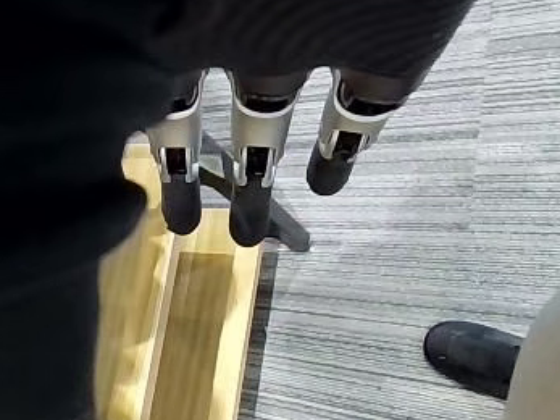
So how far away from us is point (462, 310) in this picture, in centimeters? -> Approx. 53.7 centimeters
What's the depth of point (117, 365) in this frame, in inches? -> Approx. 13.8 inches
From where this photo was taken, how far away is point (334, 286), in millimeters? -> Approx. 588 millimeters
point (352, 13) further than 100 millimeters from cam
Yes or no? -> No
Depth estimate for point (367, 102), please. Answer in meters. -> Approx. 0.114 meters
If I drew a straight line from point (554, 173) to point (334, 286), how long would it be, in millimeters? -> Approx. 254 millimeters
